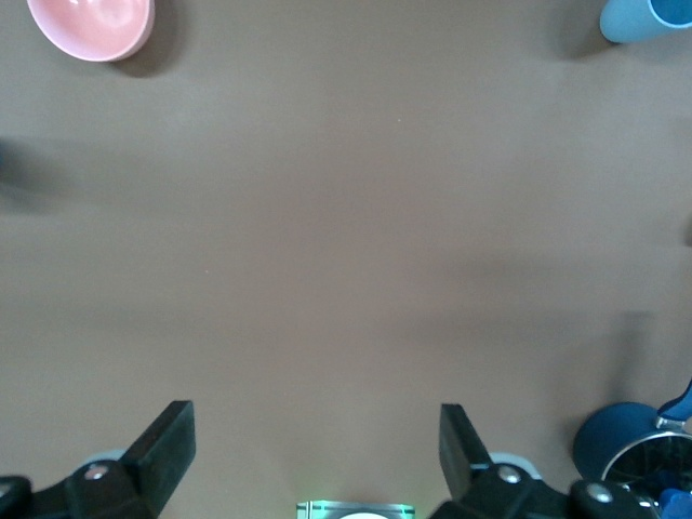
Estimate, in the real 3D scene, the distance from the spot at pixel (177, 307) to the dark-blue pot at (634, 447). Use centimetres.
67.2 cm
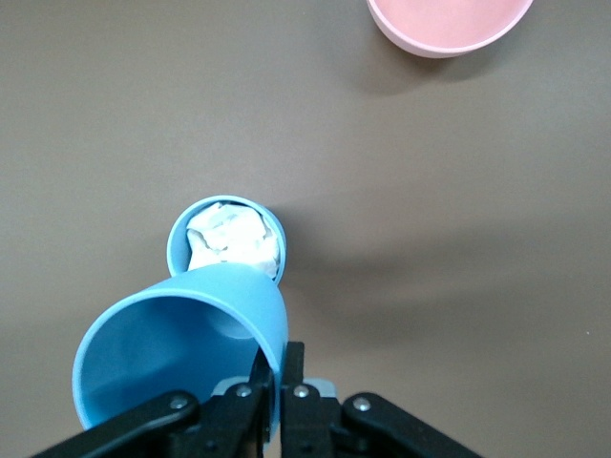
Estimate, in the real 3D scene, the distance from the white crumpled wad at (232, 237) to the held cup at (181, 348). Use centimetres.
8.8 cm
